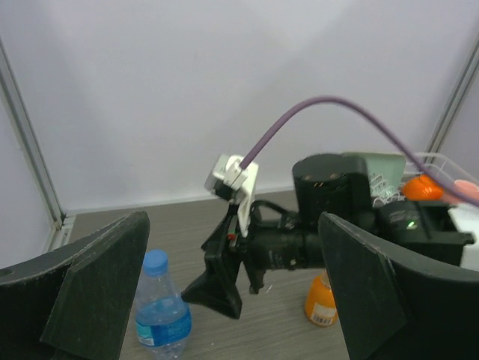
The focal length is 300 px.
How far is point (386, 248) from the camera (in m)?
0.092
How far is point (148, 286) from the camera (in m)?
0.388
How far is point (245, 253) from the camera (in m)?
0.296
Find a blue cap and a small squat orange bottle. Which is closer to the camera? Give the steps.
Blue cap: at (155, 262), depth ≈ 37.9 cm
Small squat orange bottle: at (319, 307), depth ≈ 51.8 cm
Depths: 37.9 < 51.8
Closer: blue cap
